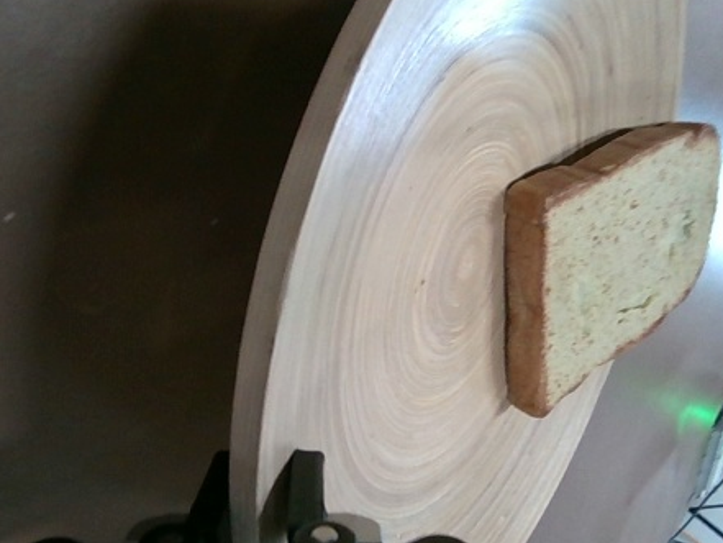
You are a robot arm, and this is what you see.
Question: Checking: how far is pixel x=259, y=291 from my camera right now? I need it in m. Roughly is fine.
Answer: about 0.12 m

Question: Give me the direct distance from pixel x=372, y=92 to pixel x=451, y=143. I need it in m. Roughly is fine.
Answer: about 0.06 m

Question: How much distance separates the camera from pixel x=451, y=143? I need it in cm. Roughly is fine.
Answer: about 21 cm

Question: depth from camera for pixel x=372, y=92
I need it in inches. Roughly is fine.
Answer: about 6 in

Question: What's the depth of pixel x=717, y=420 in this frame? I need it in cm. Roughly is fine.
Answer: about 117 cm

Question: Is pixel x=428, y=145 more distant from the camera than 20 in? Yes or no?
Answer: no

